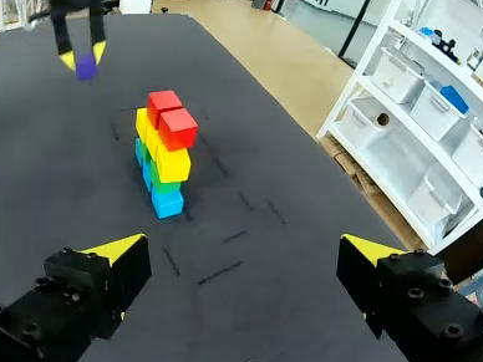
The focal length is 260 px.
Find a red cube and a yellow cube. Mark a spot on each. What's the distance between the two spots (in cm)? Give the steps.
Red cube: pixel (177, 125), depth ~ 25.4 cm
Yellow cube: pixel (172, 162), depth ~ 26.3 cm
Difference in the image plane ~ 3.9 cm
Depth difference = 26.3 - 25.4 = 0.9 cm
Straight-line distance = sqrt(difference in the image plane**2 + depth difference**2) = sqrt(3.9**2 + 0.9**2) = 4.0 cm
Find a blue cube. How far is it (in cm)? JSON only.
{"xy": [168, 204], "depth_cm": 29.0}
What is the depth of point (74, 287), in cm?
5.6
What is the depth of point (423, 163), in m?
1.622
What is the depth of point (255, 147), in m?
0.448
